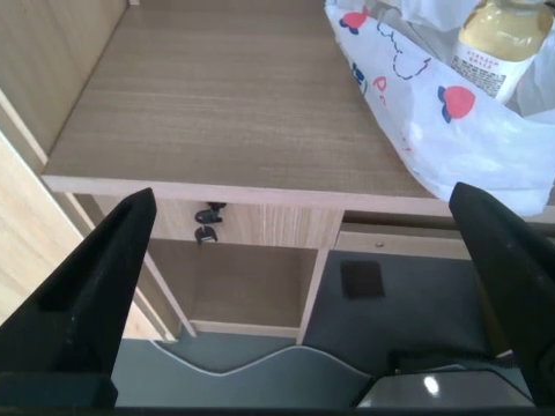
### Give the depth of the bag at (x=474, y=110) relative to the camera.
0.304 meters

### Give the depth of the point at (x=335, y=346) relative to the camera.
0.973 meters

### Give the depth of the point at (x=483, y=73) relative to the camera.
0.325 meters

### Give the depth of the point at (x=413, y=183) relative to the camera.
0.389 meters

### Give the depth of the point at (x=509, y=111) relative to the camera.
0.292 meters

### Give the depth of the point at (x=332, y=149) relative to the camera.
0.409 meters

